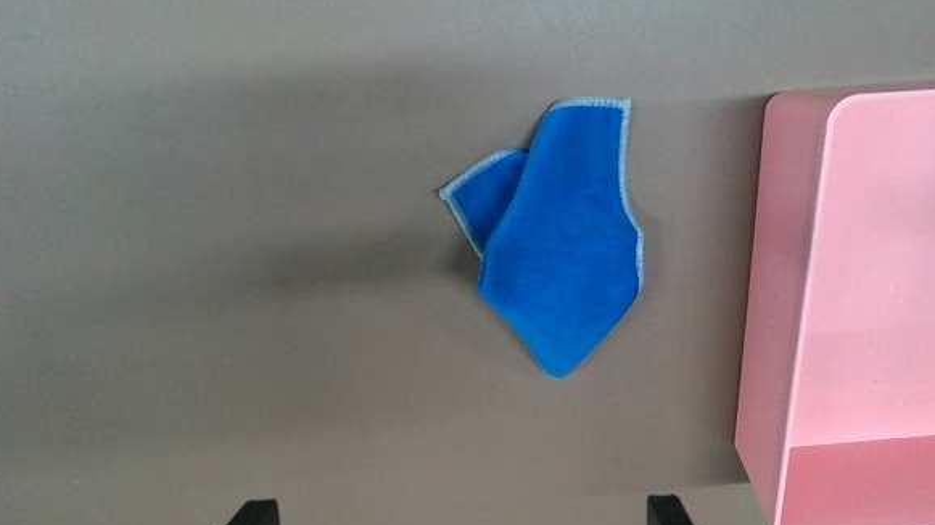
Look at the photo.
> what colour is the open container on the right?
pink
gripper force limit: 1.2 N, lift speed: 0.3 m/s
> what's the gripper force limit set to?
the gripper force limit is set to 1.2 N.
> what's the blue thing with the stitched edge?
a folded cloth
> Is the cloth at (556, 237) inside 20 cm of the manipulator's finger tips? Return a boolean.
False
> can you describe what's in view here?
a blue cloth with light stitched edges lies folded on a plain grey surface. a pink open container is partly in view on the right, and two dark gripper tips poke in at the bottom edge.
